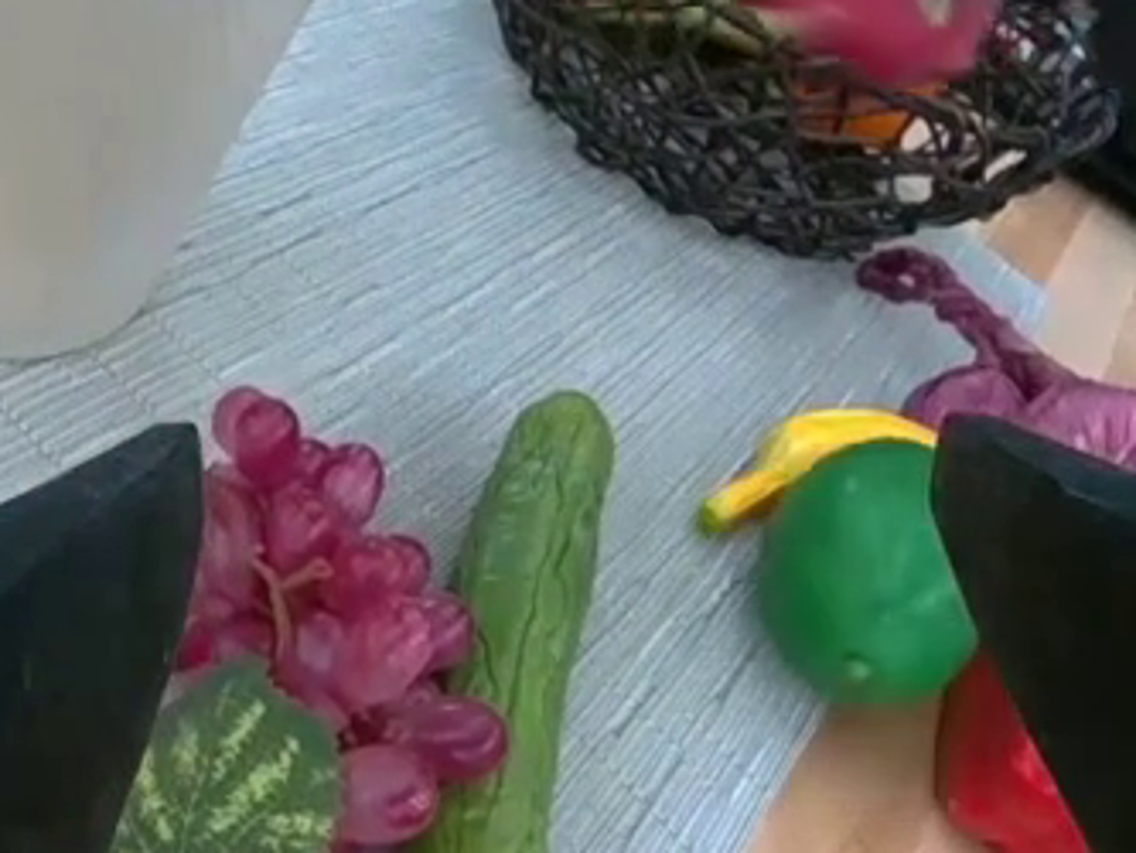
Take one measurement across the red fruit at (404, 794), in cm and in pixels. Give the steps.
Physical span ≈ 1.9 cm
Endpoints: (342, 794), (438, 794)
Apparent span = 438 − 342 = 96 px
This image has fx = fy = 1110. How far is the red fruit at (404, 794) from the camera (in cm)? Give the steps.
Depth = focal length × physical span / apparent span = 1110 × 1.9 / 96 = 22.0 cm
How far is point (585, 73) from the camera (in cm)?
45.4
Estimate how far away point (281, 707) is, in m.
0.206
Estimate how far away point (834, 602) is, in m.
0.310
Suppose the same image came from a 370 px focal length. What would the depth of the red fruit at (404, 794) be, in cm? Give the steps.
Depth = focal length × physical span / apparent span = 370 × 1.9 / 96 = 7.3 cm
